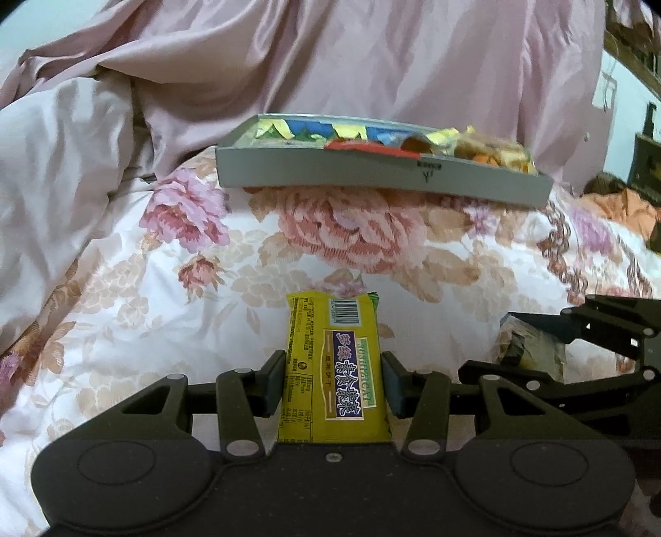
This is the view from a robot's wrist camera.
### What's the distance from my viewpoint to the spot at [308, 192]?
Estimated at 28.5cm.

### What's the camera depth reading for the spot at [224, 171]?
It's 23.5cm away.

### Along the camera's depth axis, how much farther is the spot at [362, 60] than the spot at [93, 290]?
24.6cm behind.

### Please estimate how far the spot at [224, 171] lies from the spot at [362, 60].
It comes to 42.8cm.

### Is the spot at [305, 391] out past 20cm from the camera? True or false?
False.

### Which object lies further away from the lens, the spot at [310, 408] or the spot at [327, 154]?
The spot at [327, 154], it's more distant.

